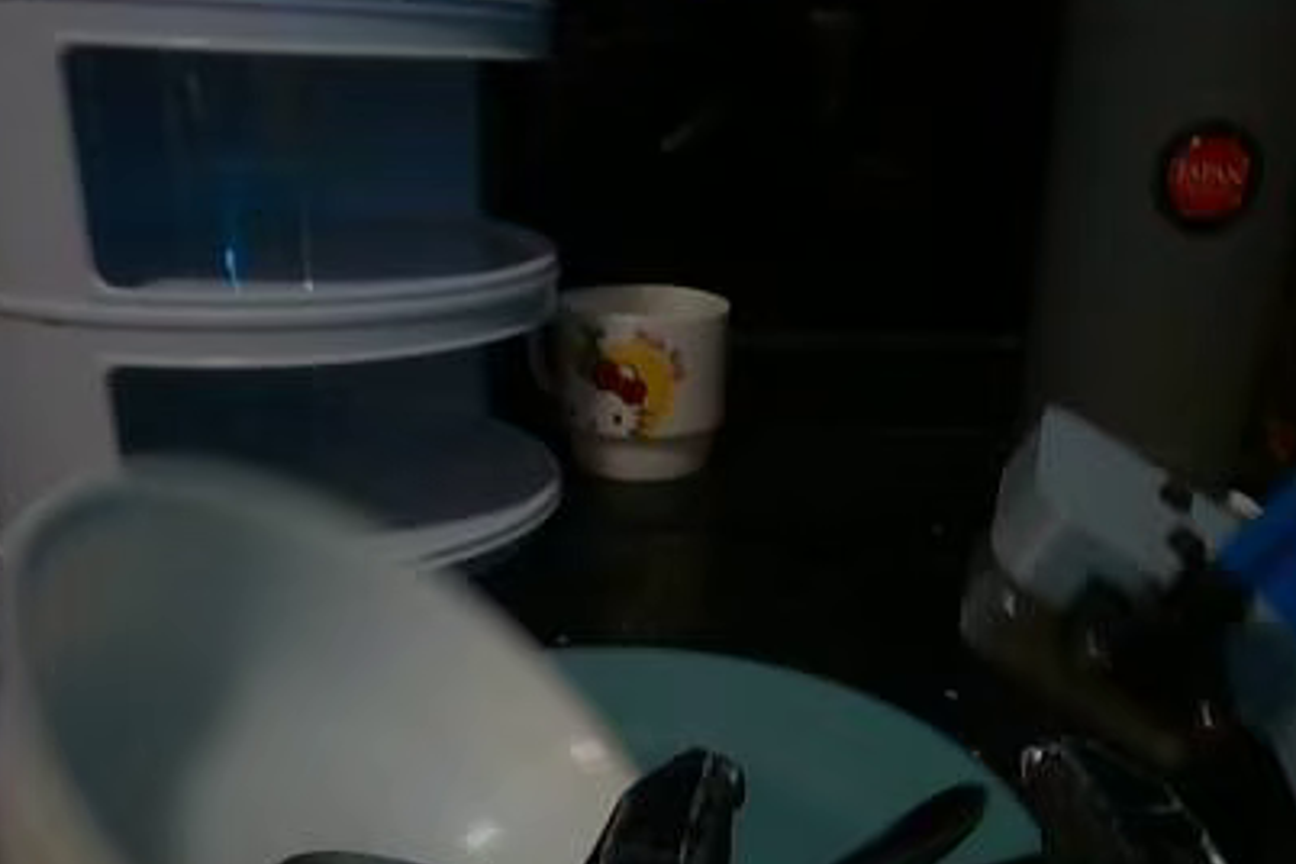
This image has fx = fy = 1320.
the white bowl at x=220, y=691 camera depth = 27 cm.
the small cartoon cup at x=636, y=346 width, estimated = 8 cm.
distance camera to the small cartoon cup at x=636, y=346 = 61 cm.
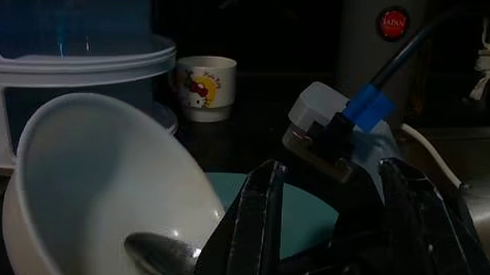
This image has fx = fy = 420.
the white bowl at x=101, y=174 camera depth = 27 cm.
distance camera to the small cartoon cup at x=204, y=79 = 57 cm.
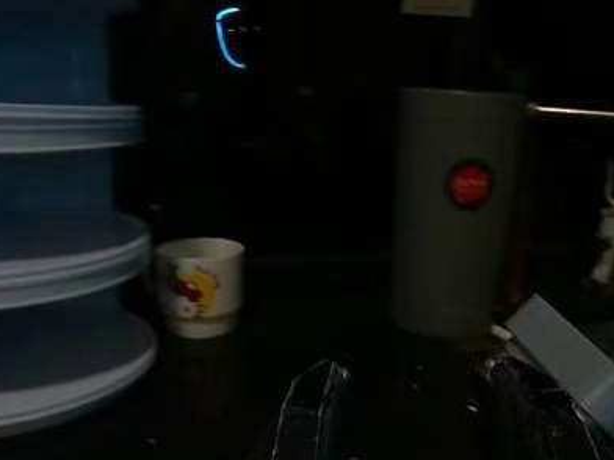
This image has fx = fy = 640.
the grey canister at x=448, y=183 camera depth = 60 cm.
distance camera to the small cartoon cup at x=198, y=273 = 59 cm.
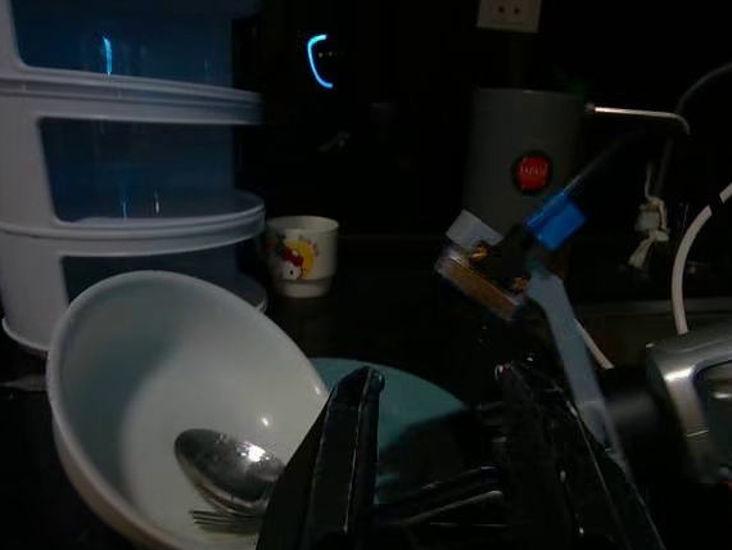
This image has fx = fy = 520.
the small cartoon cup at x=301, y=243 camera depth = 58 cm.
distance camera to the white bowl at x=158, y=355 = 28 cm.
